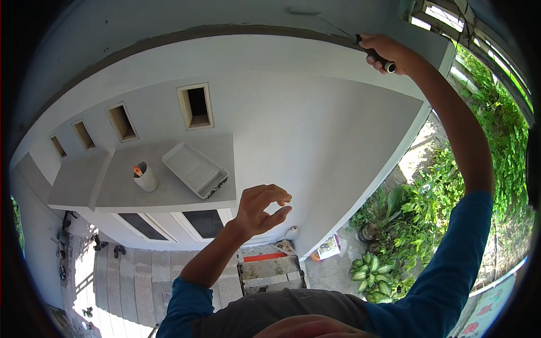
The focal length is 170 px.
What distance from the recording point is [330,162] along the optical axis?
115.2cm

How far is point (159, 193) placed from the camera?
0.62 meters

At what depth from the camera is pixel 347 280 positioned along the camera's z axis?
7.511ft

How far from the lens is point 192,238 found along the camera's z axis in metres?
1.97

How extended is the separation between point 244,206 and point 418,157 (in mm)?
2715

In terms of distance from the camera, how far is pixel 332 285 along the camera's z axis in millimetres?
2180

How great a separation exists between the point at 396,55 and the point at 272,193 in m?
0.35

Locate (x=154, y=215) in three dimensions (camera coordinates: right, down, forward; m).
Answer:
(-1.236, 0.487, 1.417)

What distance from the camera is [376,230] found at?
8.132 feet

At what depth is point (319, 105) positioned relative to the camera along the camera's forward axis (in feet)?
2.44

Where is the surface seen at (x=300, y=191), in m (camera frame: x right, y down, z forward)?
(0.222, 0.211, 1.521)

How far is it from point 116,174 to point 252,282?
7.578 ft

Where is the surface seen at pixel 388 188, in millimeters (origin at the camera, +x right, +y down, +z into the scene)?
(2069, 386, 2656)

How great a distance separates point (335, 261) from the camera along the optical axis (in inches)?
97.02

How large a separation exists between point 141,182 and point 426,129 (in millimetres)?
2915

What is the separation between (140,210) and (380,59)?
1010 mm

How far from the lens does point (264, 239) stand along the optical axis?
263.7 cm
